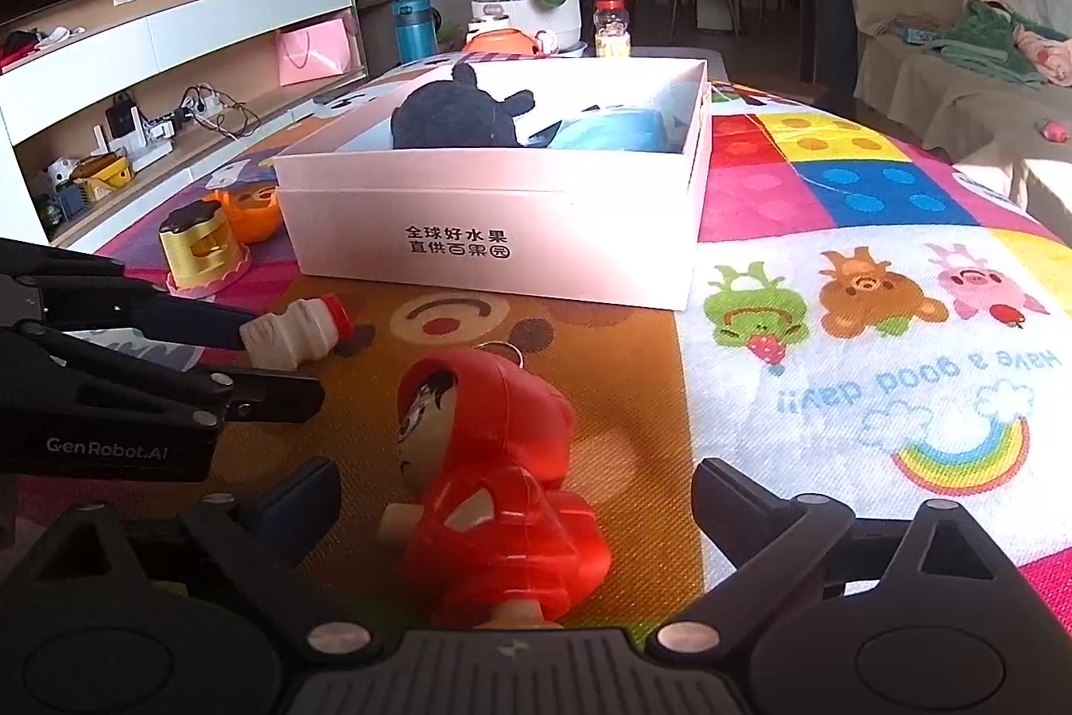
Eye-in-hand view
To get the orange toy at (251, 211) over to the flower pot at (526, 13), would it have to move closer to the camera or farther from the camera?
[A] closer [B] farther
Answer: [B] farther
Quick check: is the bottle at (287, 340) less than 4 centimetres wide?
[A] Yes [B] No
Answer: [A] Yes
How far should the orange toy at (251, 211) move left/right, up/down and forward/back, in the camera's frame, to reach where the bottle at (287, 340) is?
[A] left: 7.3 centimetres, then down: 7.6 centimetres, then back: 11.7 centimetres [B] right: 7.3 centimetres, then down: 7.6 centimetres, then back: 11.7 centimetres [C] left: 7.3 centimetres, then up: 7.6 centimetres, then back: 11.7 centimetres [D] right: 7.3 centimetres, then up: 7.6 centimetres, then back: 11.7 centimetres
Answer: [B] right: 7.3 centimetres, then down: 7.6 centimetres, then back: 11.7 centimetres
Depth from the camera, the flower pot at (526, 13) as reference: is the white box at (530, 222) farther or closer?
[A] farther [B] closer
Answer: [B] closer
To get to the flower pot at (526, 13) in this view, which way must the bottle slide, left or right?
[A] right [B] left
Answer: [A] right
Moving the white box at (530, 222) toward the bottle: is that a move to the left or to the right in this view?
[A] right [B] left
Answer: [B] left
Hey, in this wrist-cam shot, is the white box at (530, 222) down or up from the bottle?
[A] up [B] down
Answer: [A] up
